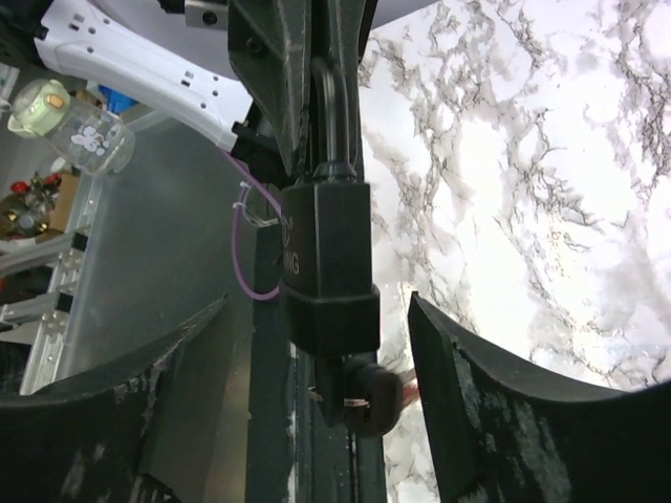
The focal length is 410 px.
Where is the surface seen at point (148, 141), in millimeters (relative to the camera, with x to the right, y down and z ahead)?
(-367, -216, 790)

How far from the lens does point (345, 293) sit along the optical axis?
0.11 m

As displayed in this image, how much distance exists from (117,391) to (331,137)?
0.08m

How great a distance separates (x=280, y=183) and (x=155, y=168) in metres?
0.38

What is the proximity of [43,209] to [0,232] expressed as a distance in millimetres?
255

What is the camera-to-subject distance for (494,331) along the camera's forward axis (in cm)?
39.2

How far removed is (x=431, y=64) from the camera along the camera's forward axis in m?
0.55

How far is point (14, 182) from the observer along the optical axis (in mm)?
1994

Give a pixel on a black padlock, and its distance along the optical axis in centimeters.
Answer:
(327, 262), 10.9 centimeters

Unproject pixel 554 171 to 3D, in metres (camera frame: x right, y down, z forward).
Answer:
(0.224, -0.086, 0.424)

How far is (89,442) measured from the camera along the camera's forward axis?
0.202ft

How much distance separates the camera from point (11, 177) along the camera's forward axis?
2.04 meters

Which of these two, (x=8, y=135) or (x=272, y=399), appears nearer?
(x=272, y=399)

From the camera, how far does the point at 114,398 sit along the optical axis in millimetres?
69

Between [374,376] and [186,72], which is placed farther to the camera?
[186,72]

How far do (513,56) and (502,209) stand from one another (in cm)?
21.0

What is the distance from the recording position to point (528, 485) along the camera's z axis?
6.2 centimetres

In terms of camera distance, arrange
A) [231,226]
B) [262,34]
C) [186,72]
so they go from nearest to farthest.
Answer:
1. [262,34]
2. [186,72]
3. [231,226]
